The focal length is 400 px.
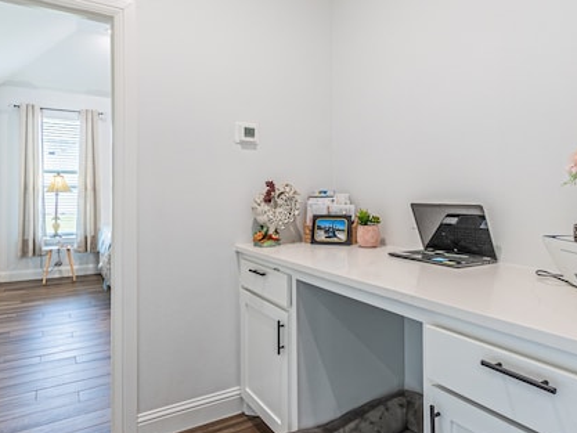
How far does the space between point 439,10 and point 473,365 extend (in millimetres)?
1564

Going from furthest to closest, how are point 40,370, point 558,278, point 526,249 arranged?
point 40,370 → point 526,249 → point 558,278

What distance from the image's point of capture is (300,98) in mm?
2322

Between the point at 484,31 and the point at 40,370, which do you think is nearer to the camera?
the point at 484,31

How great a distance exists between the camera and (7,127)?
5.09 meters

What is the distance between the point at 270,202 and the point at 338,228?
1.32 ft

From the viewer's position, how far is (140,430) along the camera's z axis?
6.25 ft

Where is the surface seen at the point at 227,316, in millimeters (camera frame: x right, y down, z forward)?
(-321, 521, 2129)

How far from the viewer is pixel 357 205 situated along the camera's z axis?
2.30 meters

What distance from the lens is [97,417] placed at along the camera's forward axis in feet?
7.01

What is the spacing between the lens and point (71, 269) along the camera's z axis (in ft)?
17.6

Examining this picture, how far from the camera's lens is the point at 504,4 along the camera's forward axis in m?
1.51

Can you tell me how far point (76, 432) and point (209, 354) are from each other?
0.71 meters

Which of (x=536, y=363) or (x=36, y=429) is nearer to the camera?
(x=536, y=363)

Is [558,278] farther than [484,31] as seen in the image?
No

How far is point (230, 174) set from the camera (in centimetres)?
210

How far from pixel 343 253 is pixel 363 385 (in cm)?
60

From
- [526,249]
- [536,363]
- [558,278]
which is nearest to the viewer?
[536,363]

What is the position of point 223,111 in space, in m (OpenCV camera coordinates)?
(-0.34, -0.56, 2.06)

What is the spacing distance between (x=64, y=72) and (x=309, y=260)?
16.0 feet

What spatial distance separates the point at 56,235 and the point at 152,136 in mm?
4354

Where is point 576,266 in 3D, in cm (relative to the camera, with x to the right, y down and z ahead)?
(77, 13, 106)

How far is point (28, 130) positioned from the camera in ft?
16.8
